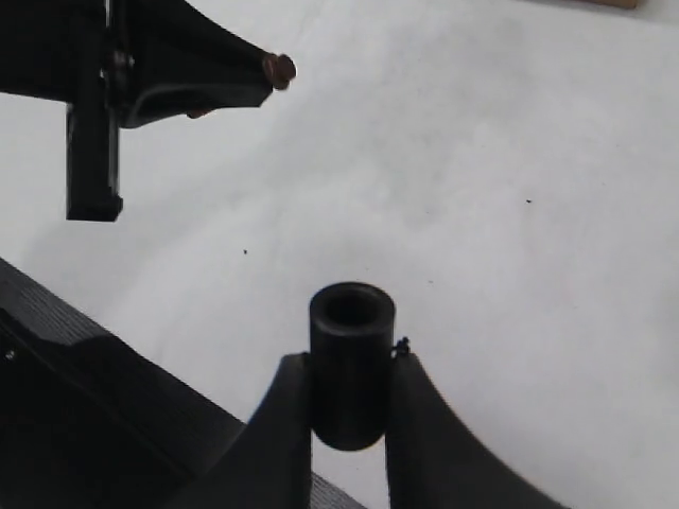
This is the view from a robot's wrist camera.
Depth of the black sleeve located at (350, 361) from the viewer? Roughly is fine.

about 100 mm

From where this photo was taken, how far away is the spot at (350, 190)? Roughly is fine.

about 449 mm

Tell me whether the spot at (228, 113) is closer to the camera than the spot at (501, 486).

nope

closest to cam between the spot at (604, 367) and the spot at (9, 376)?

the spot at (604, 367)

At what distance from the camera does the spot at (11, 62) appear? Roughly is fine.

about 203 mm

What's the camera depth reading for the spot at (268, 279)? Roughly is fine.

about 450 mm

